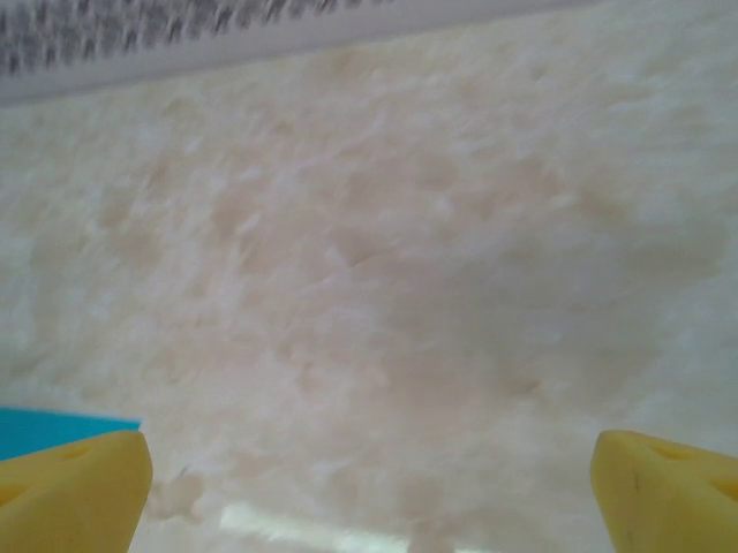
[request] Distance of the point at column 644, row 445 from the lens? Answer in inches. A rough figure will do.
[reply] It's roughly 3 inches from the lens.
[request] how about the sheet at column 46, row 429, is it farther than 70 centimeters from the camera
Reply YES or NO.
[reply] NO
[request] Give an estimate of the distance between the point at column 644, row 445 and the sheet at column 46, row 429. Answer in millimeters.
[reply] About 371 millimeters apart.
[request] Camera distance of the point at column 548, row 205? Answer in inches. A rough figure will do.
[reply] That's 12 inches.
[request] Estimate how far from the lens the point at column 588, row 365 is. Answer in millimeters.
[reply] It's roughly 246 millimeters from the lens.
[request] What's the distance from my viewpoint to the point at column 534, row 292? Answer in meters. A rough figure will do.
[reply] It's roughly 0.27 meters from the lens.
